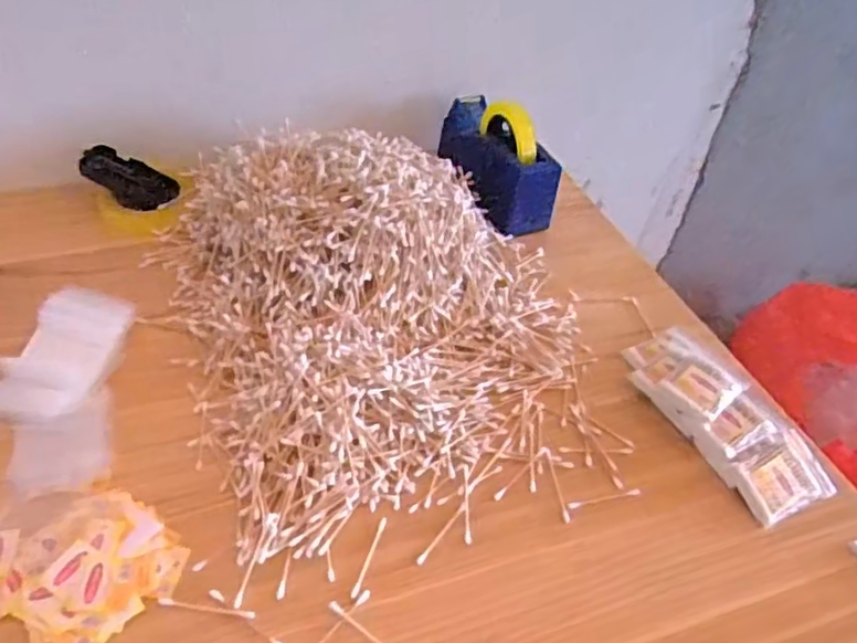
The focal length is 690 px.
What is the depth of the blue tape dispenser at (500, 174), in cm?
97.1
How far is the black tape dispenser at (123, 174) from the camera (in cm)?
91.3
